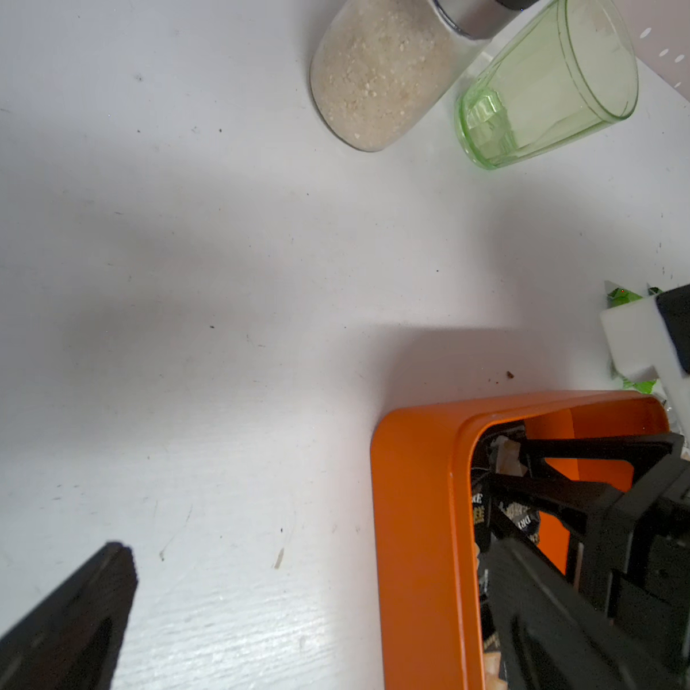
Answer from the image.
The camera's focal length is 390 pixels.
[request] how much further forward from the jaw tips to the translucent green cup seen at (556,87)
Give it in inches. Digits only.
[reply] 6.9
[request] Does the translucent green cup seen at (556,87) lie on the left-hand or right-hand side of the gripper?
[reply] right
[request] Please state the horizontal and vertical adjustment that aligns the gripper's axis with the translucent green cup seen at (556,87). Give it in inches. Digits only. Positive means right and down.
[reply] 5.0, -4.2
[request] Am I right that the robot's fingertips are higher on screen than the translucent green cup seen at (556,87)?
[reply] no
